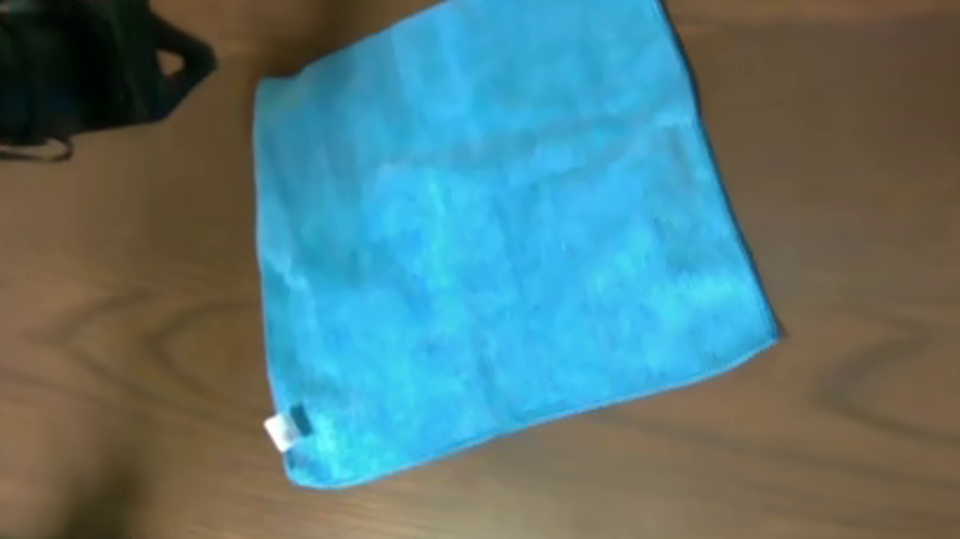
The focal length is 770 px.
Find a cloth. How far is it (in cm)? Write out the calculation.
Location: (509, 281)
Opposite edges: (261, 286), (701, 134)
Span in the image = √((701 - 261)² + (286 - 134)²) = 466 px
True span ≈ 30.0 cm
Distance from the camera = focal length × true span / span in the image = 770 × 30.0 / 466 = 49.6 cm
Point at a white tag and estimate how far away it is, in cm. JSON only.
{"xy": [283, 434], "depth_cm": 47.8}
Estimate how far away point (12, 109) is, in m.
0.35
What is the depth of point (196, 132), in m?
0.56
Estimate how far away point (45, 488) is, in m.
0.54
